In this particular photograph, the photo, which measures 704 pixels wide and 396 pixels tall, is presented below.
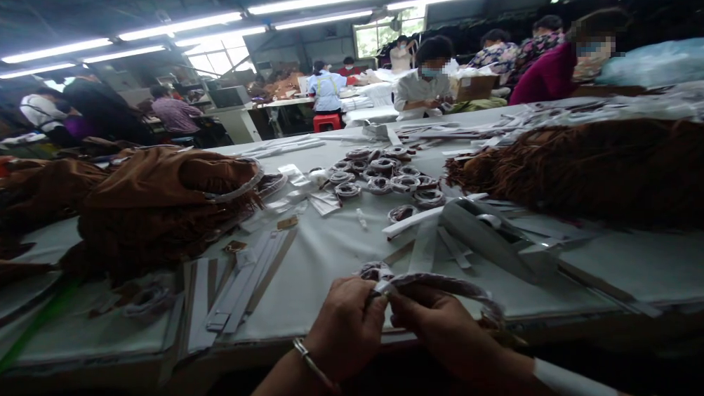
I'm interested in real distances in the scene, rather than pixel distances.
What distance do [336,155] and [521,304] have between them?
901 millimetres

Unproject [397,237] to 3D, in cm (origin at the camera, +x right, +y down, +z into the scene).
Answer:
(11.0, 12.6, 56.1)

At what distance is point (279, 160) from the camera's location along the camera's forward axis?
1098 mm

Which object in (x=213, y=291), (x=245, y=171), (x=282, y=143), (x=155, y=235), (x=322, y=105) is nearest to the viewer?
(x=213, y=291)

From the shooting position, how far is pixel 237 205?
658 millimetres

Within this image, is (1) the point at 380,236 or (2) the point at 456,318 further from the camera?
(1) the point at 380,236

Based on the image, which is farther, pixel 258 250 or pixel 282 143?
pixel 282 143

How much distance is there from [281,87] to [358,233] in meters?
3.68

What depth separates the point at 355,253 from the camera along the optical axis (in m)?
0.53

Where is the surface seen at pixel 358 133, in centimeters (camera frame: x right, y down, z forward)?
(3.4, -50.9, 124.9)

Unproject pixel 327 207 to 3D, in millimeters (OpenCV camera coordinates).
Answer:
(-79, 38, 674)

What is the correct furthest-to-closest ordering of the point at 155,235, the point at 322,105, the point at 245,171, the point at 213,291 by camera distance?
1. the point at 322,105
2. the point at 245,171
3. the point at 155,235
4. the point at 213,291

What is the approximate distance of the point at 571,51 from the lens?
138.9 centimetres

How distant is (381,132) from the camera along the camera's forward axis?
1.16m

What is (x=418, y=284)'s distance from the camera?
31.7 centimetres

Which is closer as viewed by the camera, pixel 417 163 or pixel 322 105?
pixel 417 163

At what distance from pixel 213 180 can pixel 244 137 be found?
1871 millimetres

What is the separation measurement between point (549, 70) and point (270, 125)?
9.994 feet

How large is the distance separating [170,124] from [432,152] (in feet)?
10.75

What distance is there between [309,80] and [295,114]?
1921mm

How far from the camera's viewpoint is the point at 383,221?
24.00 inches

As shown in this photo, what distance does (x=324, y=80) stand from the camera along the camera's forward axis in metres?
2.53

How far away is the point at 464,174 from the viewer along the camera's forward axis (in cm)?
78.4
